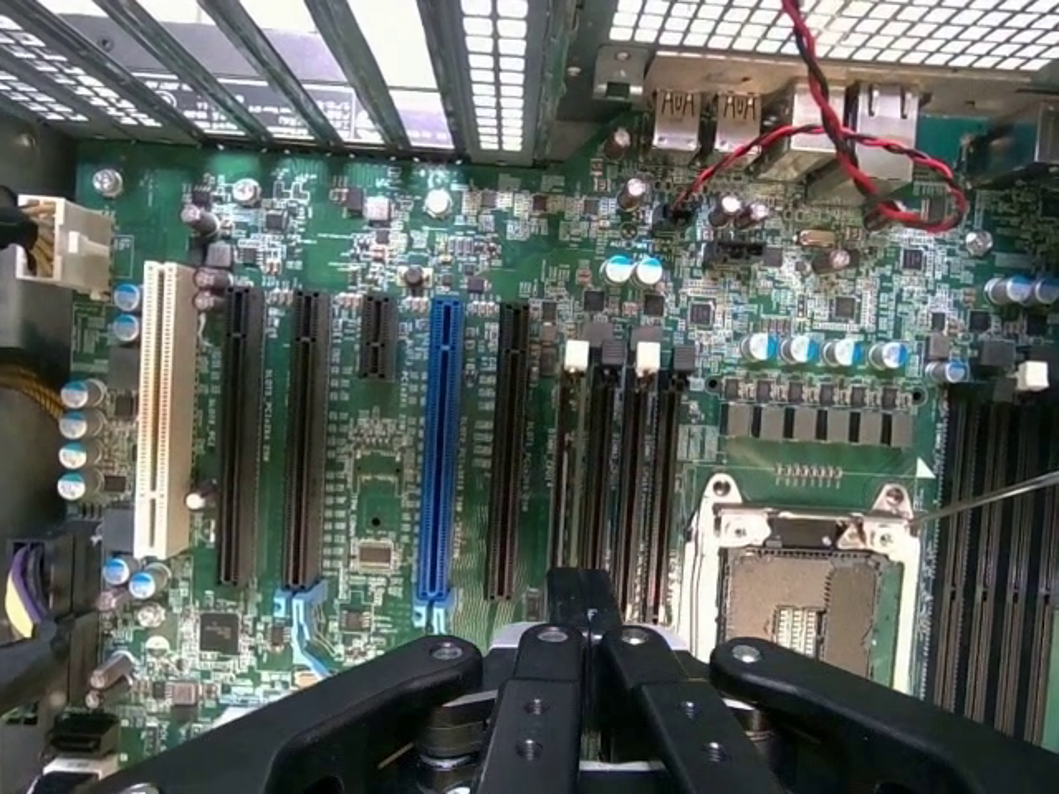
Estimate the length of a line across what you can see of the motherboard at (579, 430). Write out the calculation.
Actual span: about 26.7 cm
Endpoints: (73, 454), (946, 414)
Span in pixels = sqrt((946 - 73)^2 + (454 - 414)^2) = 874 px
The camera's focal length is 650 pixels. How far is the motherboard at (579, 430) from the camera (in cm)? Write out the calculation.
Distance from the camera = focal length * actual span / span in pixels = 650 * 26.7 / 874 = 19.9 cm
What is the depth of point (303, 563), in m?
0.19
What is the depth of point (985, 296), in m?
0.20
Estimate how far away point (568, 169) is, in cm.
20.0
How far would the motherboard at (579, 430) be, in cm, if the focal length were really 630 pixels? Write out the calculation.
Distance from the camera = focal length * actual span / span in pixels = 630 * 26.7 / 874 = 19.2 cm
